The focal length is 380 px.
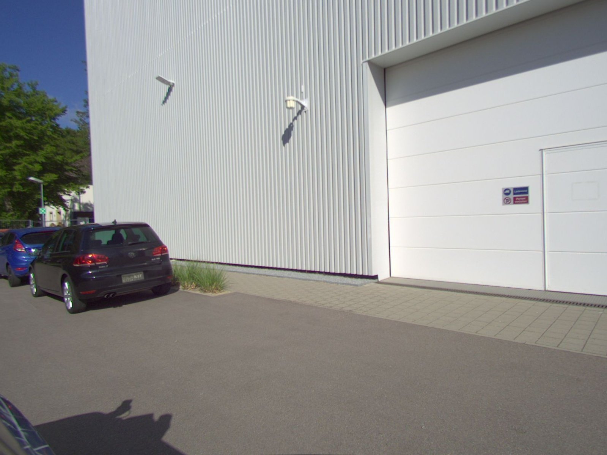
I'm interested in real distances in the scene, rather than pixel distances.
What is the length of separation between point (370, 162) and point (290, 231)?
8.88 ft

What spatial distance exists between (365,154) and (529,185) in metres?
2.96

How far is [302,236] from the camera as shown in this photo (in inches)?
352

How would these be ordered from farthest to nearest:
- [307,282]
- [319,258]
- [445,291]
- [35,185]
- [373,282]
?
[35,185] > [319,258] > [307,282] > [373,282] > [445,291]

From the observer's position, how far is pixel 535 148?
608 centimetres

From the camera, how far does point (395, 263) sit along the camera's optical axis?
7997 millimetres

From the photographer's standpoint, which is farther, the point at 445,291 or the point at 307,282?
the point at 307,282

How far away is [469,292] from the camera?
679cm

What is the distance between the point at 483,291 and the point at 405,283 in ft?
4.80

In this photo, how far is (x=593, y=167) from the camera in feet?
18.3

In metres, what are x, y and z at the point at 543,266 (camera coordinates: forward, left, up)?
(6.09, -3.91, -0.61)

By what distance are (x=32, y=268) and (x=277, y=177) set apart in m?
5.78

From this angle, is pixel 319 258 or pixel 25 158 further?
pixel 25 158

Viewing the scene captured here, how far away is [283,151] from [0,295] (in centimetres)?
727

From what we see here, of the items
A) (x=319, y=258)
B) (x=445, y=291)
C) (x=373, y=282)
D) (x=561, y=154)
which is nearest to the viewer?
(x=561, y=154)

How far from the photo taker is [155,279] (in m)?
6.78

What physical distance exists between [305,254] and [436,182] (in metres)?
3.36

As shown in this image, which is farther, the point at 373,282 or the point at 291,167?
the point at 291,167

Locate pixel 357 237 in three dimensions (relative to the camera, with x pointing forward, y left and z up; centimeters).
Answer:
(782, -114, -21)

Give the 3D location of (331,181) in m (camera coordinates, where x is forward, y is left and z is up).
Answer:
(8.27, -0.61, 0.97)

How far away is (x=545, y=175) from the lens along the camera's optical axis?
6.03 m

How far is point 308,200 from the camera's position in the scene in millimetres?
8776

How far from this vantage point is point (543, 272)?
610 centimetres
